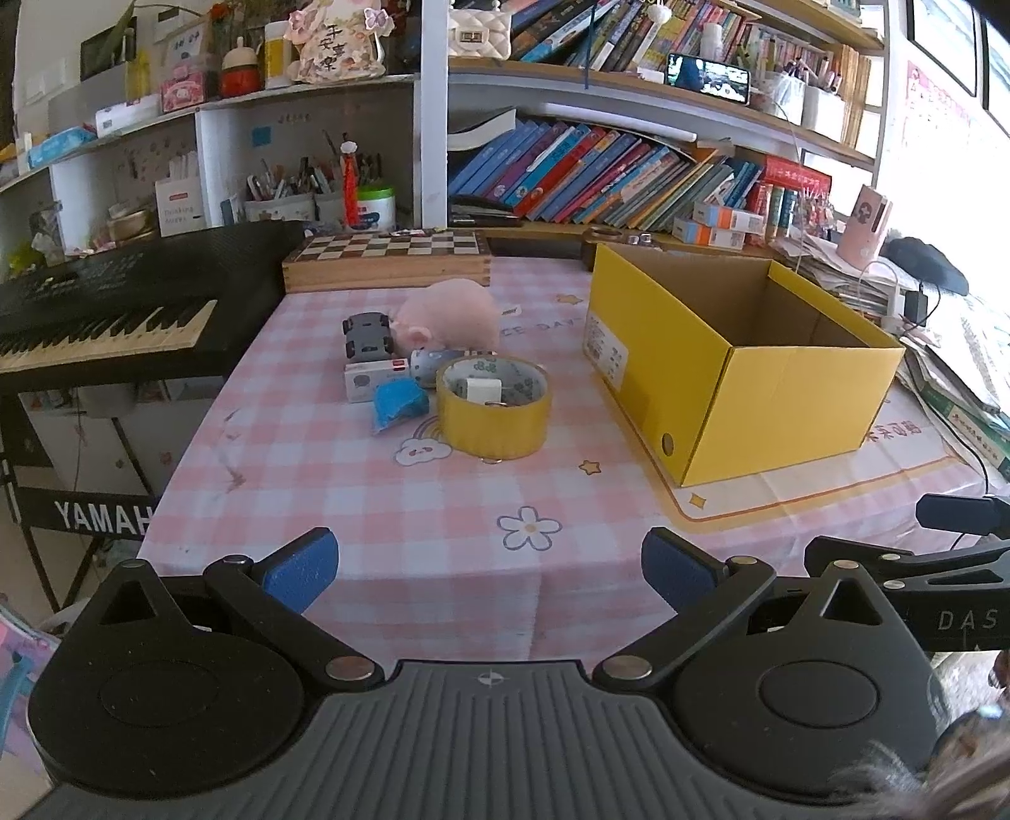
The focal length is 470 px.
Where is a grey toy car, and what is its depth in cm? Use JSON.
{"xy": [367, 336], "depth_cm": 41.1}
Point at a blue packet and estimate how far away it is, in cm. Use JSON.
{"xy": [396, 405], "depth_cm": 36.1}
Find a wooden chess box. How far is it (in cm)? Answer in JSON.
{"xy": [386, 259], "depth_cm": 58.9}
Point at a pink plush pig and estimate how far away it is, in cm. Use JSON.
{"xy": [449, 316], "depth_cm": 41.9}
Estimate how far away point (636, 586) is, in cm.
28.8
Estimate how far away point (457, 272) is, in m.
0.61
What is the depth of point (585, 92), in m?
0.68
